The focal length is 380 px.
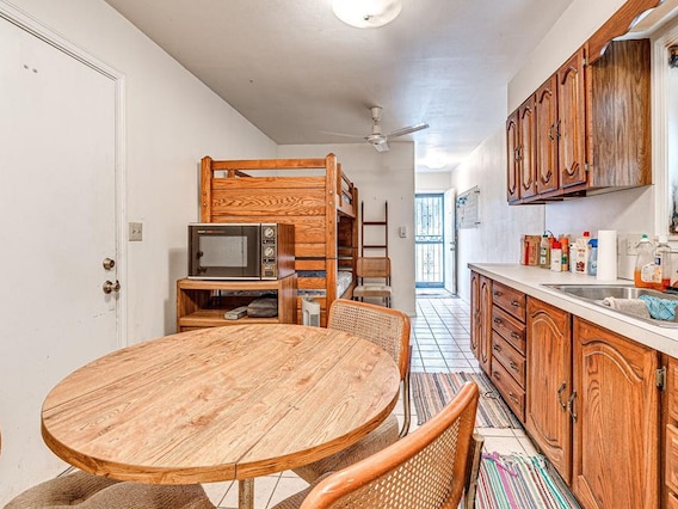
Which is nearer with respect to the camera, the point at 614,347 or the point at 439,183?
the point at 614,347

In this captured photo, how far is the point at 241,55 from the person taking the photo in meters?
2.72

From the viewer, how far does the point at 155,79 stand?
2537mm

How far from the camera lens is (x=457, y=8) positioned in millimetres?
2117

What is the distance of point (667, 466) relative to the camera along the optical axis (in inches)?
37.8

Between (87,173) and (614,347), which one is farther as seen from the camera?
(87,173)

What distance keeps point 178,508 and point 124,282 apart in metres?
1.59

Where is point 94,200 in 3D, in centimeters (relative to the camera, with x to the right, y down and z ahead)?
(-127, -28, 200)

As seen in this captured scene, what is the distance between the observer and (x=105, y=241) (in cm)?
207

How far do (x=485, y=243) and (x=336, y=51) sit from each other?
3345 mm

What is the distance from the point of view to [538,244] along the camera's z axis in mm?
2873

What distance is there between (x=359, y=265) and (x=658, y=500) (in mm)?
3982

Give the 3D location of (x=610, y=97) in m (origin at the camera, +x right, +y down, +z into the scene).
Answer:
(1.33, -0.77, 1.78)

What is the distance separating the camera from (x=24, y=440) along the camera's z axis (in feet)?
5.46

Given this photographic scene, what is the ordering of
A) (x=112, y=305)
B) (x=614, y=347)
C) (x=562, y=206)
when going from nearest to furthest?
(x=614, y=347)
(x=112, y=305)
(x=562, y=206)

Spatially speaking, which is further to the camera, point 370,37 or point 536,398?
point 370,37

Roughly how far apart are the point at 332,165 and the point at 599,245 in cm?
169

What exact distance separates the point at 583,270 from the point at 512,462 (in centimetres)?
120

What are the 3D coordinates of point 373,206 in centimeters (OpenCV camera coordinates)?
(48, -67, 515)

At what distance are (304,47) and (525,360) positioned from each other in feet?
7.88

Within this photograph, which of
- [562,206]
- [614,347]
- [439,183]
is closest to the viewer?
[614,347]

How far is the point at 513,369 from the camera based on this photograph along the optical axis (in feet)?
6.84

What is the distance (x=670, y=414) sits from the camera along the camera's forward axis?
0.95 meters
